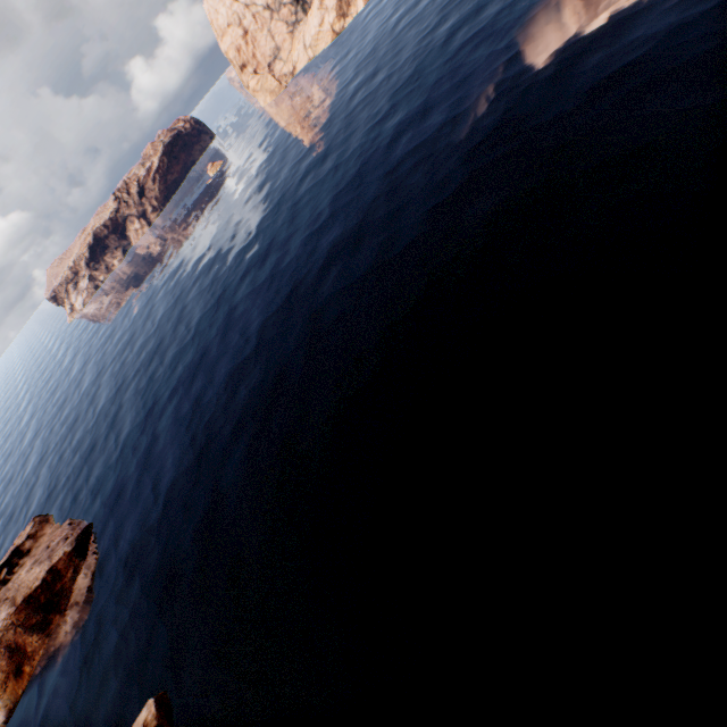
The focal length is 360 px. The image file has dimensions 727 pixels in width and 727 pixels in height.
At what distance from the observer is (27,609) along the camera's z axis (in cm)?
3888

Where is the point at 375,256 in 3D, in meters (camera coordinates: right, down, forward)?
(1.19, -10.69, 36.19)

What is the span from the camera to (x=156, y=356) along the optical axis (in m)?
62.7

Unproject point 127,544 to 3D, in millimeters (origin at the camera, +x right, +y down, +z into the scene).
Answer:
(-24904, 19143, 38406)

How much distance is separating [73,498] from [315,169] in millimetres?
62808

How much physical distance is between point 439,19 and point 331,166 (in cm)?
2981

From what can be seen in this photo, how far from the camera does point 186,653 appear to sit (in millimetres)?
26250

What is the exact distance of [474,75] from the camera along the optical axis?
1646 inches

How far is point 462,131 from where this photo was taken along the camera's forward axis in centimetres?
3744

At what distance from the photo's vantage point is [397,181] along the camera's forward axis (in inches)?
1610

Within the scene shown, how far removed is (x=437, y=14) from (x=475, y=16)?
45.3ft

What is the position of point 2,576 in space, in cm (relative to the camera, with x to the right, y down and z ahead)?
(-4511, 2664, 4547)

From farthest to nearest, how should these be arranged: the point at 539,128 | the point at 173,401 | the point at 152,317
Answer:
the point at 152,317 → the point at 173,401 → the point at 539,128

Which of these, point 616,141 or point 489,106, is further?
point 489,106

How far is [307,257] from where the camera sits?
45.4m

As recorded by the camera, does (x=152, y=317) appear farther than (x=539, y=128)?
Yes

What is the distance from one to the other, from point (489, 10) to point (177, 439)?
222 feet

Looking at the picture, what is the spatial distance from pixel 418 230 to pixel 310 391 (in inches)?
705

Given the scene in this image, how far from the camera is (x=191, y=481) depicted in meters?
36.8

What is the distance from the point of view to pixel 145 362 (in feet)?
211

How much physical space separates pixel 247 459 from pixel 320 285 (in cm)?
1953

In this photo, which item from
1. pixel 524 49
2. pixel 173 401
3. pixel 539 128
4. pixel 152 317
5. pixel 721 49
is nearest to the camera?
pixel 721 49

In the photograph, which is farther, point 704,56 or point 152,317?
point 152,317
